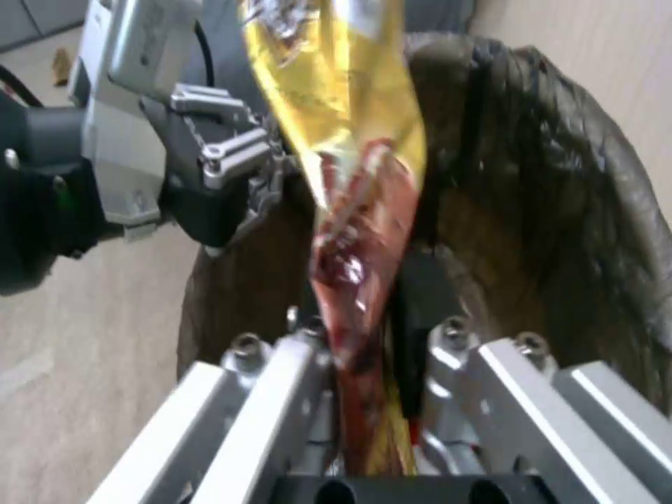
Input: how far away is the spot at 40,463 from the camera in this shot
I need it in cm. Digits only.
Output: 55.8
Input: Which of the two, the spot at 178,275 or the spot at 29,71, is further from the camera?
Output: spot at 29,71
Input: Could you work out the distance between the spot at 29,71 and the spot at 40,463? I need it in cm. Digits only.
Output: 143.3
